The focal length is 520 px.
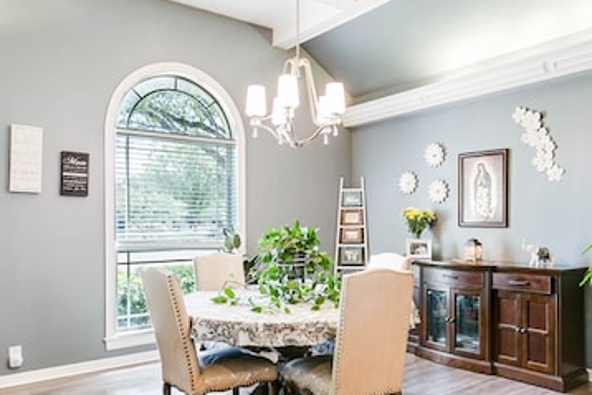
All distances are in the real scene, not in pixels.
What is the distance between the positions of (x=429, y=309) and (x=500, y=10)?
2.58m

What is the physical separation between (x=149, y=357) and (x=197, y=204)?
146 cm

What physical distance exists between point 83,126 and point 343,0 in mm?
2359

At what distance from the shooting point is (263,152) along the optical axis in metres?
5.33

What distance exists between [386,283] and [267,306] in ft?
2.39

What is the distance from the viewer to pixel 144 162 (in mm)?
4731

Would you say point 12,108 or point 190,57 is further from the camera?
point 190,57

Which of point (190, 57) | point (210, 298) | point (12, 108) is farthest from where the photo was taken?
point (190, 57)

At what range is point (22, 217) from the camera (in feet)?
13.4

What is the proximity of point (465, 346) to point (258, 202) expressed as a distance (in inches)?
94.9

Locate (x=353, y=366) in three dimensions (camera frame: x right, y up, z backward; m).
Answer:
(0.28, -0.82, -2.45)

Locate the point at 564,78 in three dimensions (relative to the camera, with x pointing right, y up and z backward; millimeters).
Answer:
(2114, 928, -3993)

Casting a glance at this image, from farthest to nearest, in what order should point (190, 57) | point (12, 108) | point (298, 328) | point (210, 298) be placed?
point (190, 57) → point (12, 108) → point (210, 298) → point (298, 328)

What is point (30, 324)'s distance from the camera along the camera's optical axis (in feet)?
13.3

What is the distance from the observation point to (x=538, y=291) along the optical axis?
373 cm

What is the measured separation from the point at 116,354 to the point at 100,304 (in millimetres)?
455

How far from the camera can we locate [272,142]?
17.8 feet

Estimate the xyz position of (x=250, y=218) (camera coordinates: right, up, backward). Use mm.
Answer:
(-447, -226, -5212)

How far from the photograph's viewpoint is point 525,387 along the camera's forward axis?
3672mm

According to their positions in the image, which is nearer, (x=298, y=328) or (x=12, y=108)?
(x=298, y=328)

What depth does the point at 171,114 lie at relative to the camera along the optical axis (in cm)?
489

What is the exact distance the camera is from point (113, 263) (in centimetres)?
442

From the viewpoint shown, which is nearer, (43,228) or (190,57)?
(43,228)
